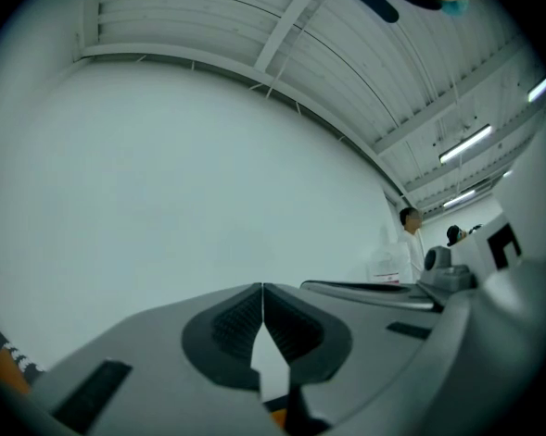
Input: Estimate how far from the lens the point at (362, 126) is. Give it in cm.
Output: 124.1 cm
Input: Which is farther from the spot the photo was taken from, the point at (294, 106) or the point at (354, 139)?
Output: The point at (354, 139)
Input: Of the point at (234, 96) and the point at (216, 305), which is a longer way from the camera?
Output: The point at (234, 96)
